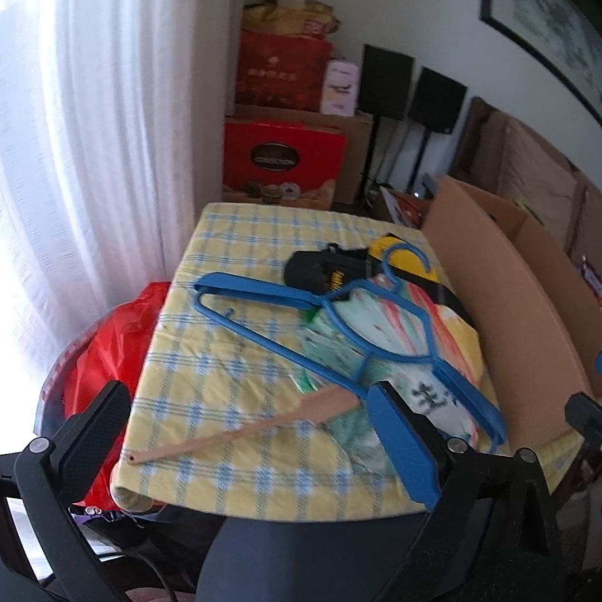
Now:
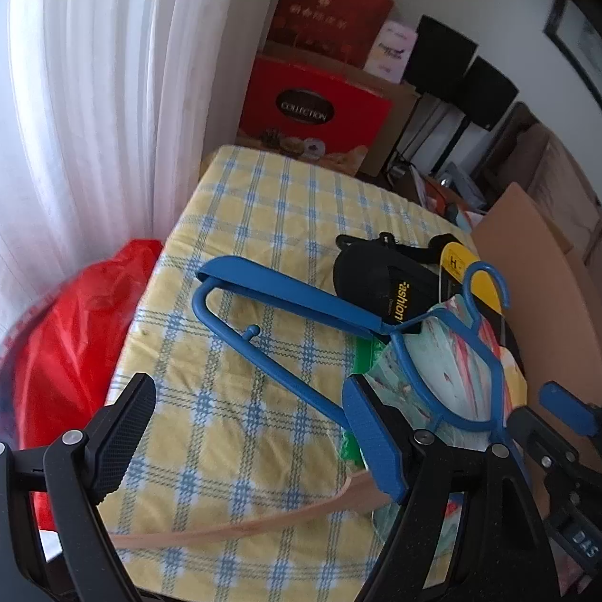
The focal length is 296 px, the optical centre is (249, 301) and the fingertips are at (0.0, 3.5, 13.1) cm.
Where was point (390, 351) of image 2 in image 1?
[323, 313]
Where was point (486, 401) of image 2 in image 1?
[422, 342]
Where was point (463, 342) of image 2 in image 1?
[392, 303]
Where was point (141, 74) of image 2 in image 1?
[141, 158]
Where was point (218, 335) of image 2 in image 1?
[209, 318]
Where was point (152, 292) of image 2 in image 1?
[168, 304]
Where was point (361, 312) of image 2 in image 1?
[299, 291]
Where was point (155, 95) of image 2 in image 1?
[152, 172]
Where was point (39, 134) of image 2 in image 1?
[75, 208]
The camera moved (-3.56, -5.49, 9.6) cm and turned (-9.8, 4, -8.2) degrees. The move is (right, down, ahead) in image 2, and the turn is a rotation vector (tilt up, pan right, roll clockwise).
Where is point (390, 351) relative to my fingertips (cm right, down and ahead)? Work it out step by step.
Same point in image 1: (323, 313)
Lens distortion: too large to triangulate
Depth ≈ 15.8 cm
Right of the camera ≈ 8.3 cm
Down from the camera ≈ 3.0 cm
From the fingertips = (right, down, depth) − fingertips = (8.3, 3.0, 15.8) − (0.0, 3.5, 13.1) = (8.3, -0.5, 2.7) cm
Between the fingers? no
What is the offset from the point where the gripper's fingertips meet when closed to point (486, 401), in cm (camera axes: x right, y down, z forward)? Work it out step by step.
Same point in image 1: (422, 342)
Lens distortion: too large to triangulate
Depth ≈ 15.7 cm
Right of the camera ≈ 17.6 cm
Down from the camera ≈ 7.4 cm
From the fingertips = (right, down, depth) − fingertips = (17.6, 7.4, 15.7) − (0.0, 3.5, 13.1) = (17.6, 3.9, 2.6) cm
Between the fingers? no
